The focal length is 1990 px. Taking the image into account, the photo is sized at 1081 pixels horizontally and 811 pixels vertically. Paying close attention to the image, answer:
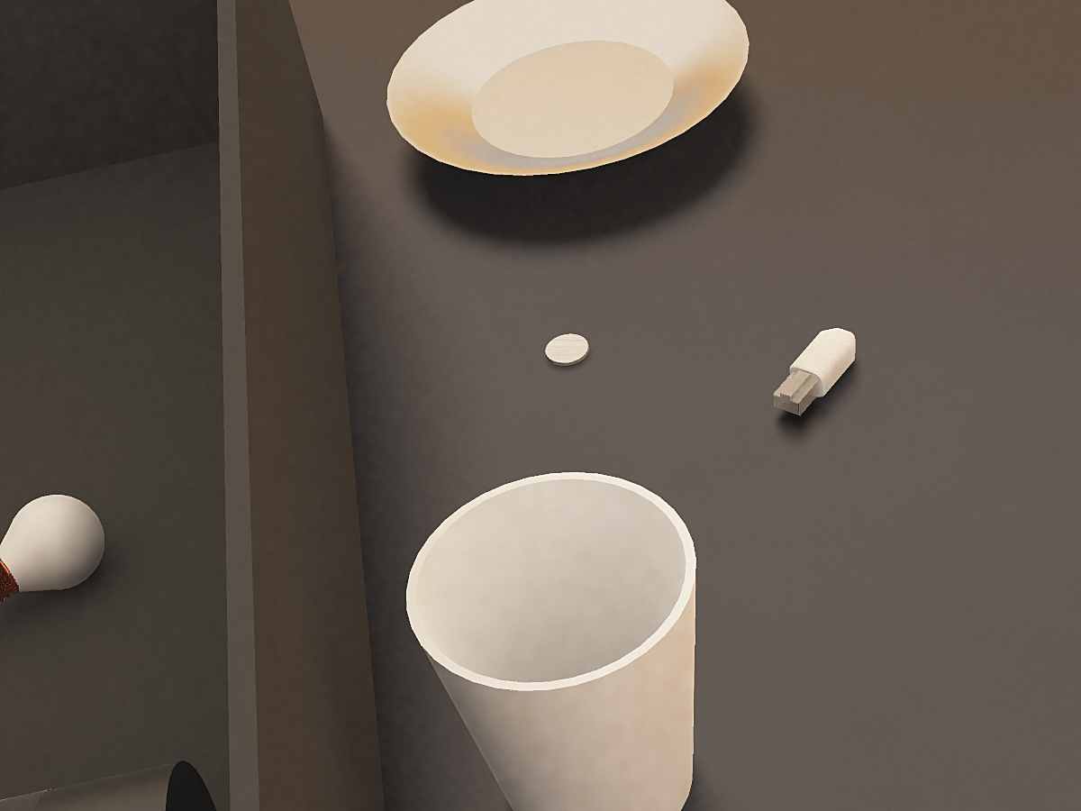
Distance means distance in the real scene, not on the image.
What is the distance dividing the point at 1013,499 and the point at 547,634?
0.608 ft

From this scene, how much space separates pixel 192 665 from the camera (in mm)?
728

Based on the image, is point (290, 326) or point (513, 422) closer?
point (290, 326)

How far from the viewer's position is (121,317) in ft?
2.93

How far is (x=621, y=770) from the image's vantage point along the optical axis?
60.3 cm

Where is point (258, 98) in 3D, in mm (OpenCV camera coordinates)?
(-106, -116, 752)

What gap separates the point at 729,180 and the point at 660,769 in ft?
1.16

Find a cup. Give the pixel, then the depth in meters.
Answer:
(562, 616), 0.658 meters

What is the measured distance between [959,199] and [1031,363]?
0.11 metres

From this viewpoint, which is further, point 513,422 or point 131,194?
point 131,194

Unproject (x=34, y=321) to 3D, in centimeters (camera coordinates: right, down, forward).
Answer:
(-23.0, -3.8, 90.3)

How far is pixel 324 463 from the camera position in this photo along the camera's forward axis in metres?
0.71

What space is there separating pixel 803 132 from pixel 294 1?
32.2 cm

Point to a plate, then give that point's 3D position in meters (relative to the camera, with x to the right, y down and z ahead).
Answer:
[564, 80], at (0.012, -0.159, 0.973)

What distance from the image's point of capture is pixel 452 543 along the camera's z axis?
622 millimetres

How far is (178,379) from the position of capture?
0.85 metres

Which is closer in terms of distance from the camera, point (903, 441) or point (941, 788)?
point (941, 788)

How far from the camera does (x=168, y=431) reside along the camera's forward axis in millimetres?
829

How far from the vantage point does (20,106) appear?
961 mm
